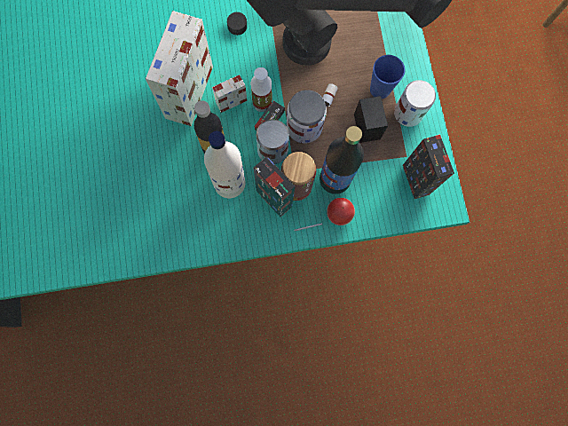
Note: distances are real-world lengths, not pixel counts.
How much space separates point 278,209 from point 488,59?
1447mm

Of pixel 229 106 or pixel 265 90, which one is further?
pixel 229 106

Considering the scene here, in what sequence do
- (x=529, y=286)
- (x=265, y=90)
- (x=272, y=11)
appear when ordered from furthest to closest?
(x=529, y=286)
(x=265, y=90)
(x=272, y=11)

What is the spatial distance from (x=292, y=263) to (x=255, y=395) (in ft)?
1.608

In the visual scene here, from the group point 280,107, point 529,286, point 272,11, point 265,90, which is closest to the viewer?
point 272,11

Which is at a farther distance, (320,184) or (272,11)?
(320,184)

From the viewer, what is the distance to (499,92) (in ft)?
7.027

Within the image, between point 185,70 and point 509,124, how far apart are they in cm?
149.8

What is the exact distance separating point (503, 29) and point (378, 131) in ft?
4.343

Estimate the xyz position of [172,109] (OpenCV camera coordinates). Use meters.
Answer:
(-0.258, -0.240, 1.220)

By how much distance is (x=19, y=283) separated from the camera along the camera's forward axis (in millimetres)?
1204

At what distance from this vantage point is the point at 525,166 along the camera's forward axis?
2076mm

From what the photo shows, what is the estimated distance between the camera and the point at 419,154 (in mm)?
1154

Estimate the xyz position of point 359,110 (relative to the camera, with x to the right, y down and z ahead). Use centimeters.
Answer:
(17.9, -24.1, 124.0)

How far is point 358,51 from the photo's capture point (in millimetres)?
1349

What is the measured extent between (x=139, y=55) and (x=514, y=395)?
168.4cm

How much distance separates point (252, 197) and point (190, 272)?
0.792 m

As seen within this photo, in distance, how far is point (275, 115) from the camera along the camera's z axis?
127.8 centimetres

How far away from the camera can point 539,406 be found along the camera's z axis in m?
1.881

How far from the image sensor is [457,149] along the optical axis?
2085 mm

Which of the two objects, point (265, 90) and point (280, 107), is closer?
point (265, 90)

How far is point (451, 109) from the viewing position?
212.1 centimetres

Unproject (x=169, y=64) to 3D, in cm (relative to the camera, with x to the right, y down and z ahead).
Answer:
(-23.8, -31.1, 110.0)
